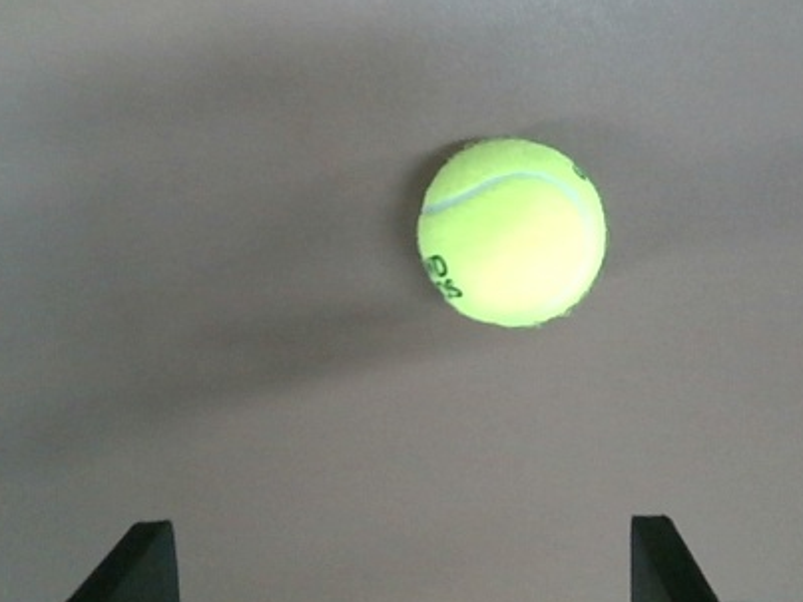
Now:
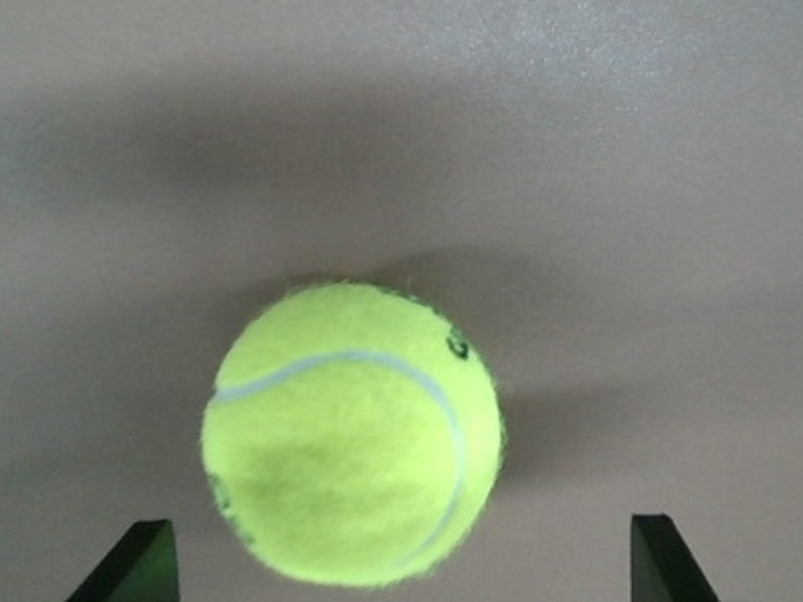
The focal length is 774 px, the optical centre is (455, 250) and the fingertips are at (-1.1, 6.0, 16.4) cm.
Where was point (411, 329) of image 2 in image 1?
[552, 161]
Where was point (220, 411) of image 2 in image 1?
[437, 215]
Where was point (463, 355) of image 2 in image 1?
[582, 177]
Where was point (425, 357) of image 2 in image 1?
[562, 176]
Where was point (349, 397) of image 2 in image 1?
[523, 198]
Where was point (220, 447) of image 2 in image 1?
[441, 236]
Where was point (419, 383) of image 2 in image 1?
[560, 191]
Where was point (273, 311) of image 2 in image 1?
[463, 155]
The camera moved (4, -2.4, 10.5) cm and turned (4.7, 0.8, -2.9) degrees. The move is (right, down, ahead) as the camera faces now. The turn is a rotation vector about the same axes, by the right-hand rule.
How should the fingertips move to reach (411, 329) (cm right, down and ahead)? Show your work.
In image 1: (552, 161)
Lens distortion: small
With the camera's turn undone = (552, 161) rotated by (-4.7, -0.8, 2.9) degrees = (543, 230)
Parallax in x = 543 - 411 = 132 px
Pixels from centre = 543 - 455 = 88 px
Depth = (focal length · move right - pixels from centre · move ahead) / parallax = (774 · 4 - 88 · 10.5) / 132 = (3096 - 924) / 132 = 2172 / 132 = 16.5 cm
Right of the camera = (x - centre x) · depth / focal length = (411 - 455) · 16.5 / 774 = -0.9 cm
Down from the camera = (y - centre y) · depth / focal length = (329 - 250) · 16.5 / 774 = 1.7 cm
From the fingertips = (right, down, depth) - fingertips = (-0.9, 1.7, 16.5) - (-1.1, 6.0, 16.4) = (0.2, -4.3, 0.1) cm
Would the fingertips close on that exact spot? no
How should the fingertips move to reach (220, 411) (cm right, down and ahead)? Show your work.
In image 1: (437, 215)
Lens distortion: small
With the camera's turn undone = (437, 215) rotated by (-4.7, -0.8, 2.9) degrees = (426, 277)
Parallax in x = 426 - 220 = 206 px
Pixels from centre = 426 - 455 = -29 px
Depth = (focal length · move right - pixels from centre · move ahead) / parallax = (774 · 4 - (-29) · 10.5) / 206 = (3096 - (-304.5)) / 206 = 3400.5 / 206 = 16.5 cm
Right of the camera = (x - centre x) · depth / focal length = (220 - 455) · 16.5 / 774 = -5.0 cm
Down from the camera = (y - centre y) · depth / focal length = (411 - 250) · 16.5 / 774 = 3.4 cm
From the fingertips = (right, down, depth) - fingertips = (-5.0, 3.4, 16.5) - (-1.1, 6.0, 16.4) = (-3.9, -2.6, 0.1) cm
Would the fingertips close on that exact spot? no
